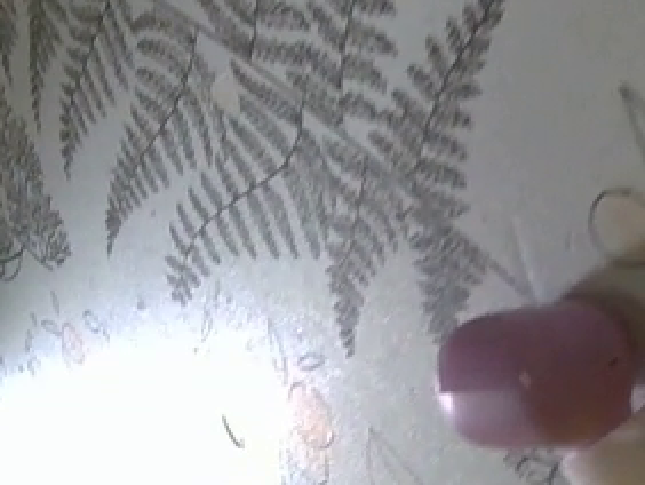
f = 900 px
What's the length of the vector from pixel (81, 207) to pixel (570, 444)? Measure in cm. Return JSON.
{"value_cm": 12.1}

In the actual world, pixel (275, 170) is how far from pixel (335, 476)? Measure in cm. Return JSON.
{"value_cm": 4.7}

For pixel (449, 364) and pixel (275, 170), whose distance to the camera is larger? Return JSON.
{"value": "pixel (275, 170)"}

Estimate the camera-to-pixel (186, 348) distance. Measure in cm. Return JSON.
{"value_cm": 16.3}

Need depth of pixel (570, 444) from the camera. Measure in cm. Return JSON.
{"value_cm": 8.6}

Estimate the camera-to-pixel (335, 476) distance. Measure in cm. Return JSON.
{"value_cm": 13.7}

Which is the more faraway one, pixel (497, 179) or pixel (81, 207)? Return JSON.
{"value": "pixel (81, 207)"}

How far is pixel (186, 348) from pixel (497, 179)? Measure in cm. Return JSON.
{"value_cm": 8.2}

